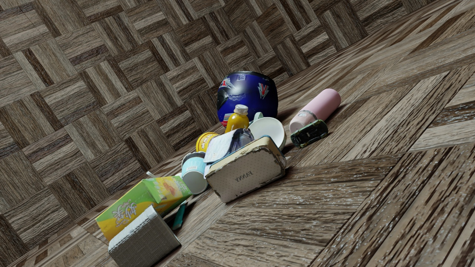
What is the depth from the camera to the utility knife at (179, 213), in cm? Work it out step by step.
Edge pixels: (185, 200), (175, 230)
True span across the line of sight ~ 8.1 cm
Span in pixels = sqrt((185 - 175)**2 + (230 - 200)**2) = 32 px
Focal length ~ 340 px
Distance = focal length * true span / span in pixels = 340 * 8.1 / 32 = 86.1 cm
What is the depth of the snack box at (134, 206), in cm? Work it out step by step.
Edge pixels: (103, 235), (180, 177)
True span across the line of sight ~ 24.1 cm
Span in pixels = sqrt((180 - 103)**2 + (235 - 177)**2) = 96 px
Distance = focal length * true span / span in pixels = 340 * 24.1 / 96 = 85.4 cm
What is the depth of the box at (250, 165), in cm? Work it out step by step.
Edge pixels: (213, 189), (281, 151)
True span across the line of sight ~ 16.9 cm
Span in pixels = sqrt((281 - 213)**2 + (189 - 151)**2) = 78 px
Distance = focal length * true span / span in pixels = 340 * 16.9 / 78 = 73.7 cm
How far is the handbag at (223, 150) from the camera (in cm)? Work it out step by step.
Edge pixels: (203, 174), (252, 134)
True span across the line of sight ~ 16.6 cm
Span in pixels = sqrt((252 - 203)**2 + (174 - 134)**2) = 63 px
Distance = focal length * true span / span in pixels = 340 * 16.6 / 63 = 89.6 cm
